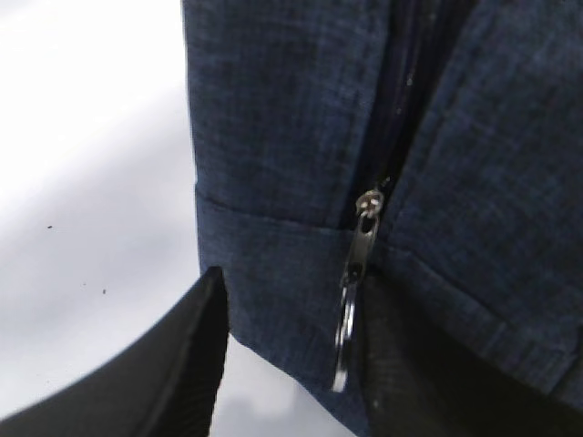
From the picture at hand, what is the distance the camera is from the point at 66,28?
0.436 meters

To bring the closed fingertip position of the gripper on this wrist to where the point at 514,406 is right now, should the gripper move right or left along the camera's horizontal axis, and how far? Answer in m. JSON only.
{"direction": "right", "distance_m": 0.032}

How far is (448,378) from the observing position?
7.0 cm

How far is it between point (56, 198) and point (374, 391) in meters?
0.235

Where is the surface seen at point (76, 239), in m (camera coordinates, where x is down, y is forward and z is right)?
(0.020, 0.244, -0.117)

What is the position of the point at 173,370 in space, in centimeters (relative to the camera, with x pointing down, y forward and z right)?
(2.7, 7.3, -1.9)

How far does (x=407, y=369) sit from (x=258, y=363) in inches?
4.93

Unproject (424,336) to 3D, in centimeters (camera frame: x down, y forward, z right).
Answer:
(2.5, 8.4, 2.4)

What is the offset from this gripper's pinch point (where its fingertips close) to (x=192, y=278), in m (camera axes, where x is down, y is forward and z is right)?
(0.012, 0.099, -0.048)

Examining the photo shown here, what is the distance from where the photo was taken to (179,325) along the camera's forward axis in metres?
0.087

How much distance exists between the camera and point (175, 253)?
23.2cm

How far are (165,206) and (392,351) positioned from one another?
197 mm

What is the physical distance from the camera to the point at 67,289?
0.729ft

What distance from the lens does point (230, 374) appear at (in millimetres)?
186

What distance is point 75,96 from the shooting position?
13.68 inches

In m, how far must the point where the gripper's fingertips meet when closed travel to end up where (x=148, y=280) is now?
0.124

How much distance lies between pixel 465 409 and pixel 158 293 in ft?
0.586

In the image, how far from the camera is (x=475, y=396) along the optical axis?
0.065 meters

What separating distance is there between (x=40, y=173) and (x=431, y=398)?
288mm

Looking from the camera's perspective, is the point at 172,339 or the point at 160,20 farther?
the point at 160,20

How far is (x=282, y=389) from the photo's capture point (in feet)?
0.592

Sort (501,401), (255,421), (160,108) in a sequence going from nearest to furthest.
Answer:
(501,401) → (255,421) → (160,108)

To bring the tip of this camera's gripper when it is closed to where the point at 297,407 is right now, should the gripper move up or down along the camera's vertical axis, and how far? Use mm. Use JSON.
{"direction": "down", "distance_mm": 55}

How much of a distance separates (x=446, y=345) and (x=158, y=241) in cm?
18.7

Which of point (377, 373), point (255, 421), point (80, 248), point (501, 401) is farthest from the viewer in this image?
point (80, 248)
